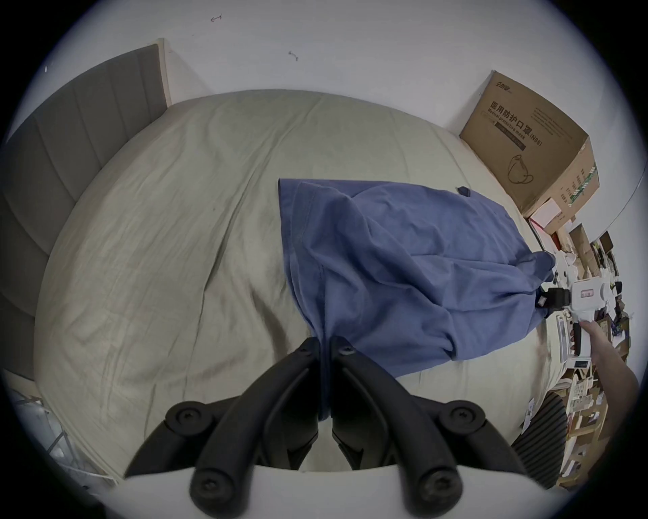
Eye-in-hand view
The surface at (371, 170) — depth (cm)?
32.8
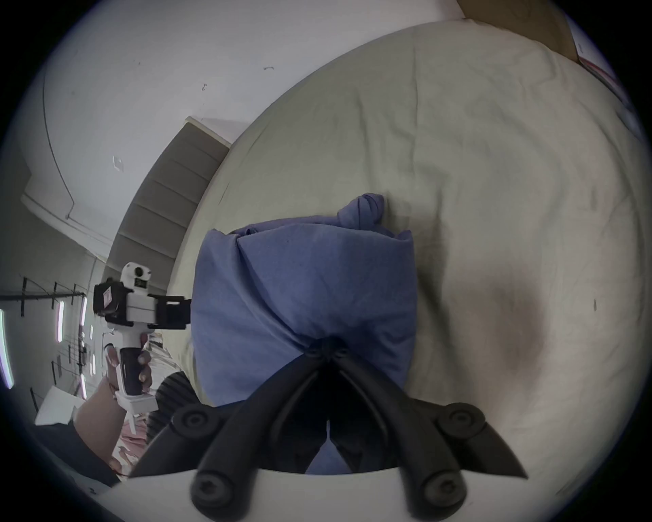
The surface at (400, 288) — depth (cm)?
9.2
